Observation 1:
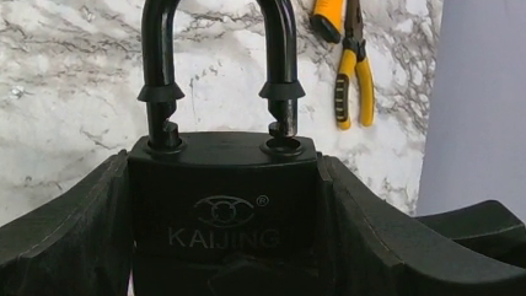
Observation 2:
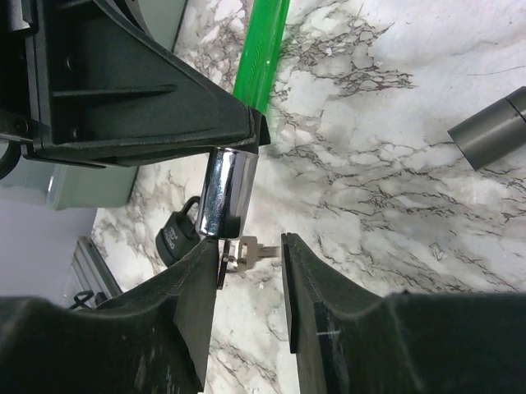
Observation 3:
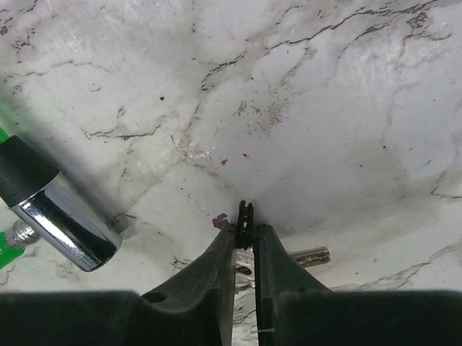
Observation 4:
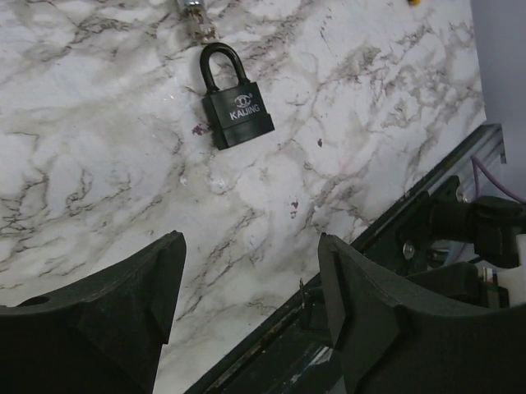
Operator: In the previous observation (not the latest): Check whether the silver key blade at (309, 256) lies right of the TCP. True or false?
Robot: True
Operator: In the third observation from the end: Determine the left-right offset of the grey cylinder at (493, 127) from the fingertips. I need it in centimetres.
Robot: Taken left-right from the claw, the grey cylinder at (493, 127) is located 12.2cm right.
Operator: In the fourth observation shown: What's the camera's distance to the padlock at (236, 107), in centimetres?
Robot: The padlock at (236, 107) appears at a camera distance of 27.9cm.
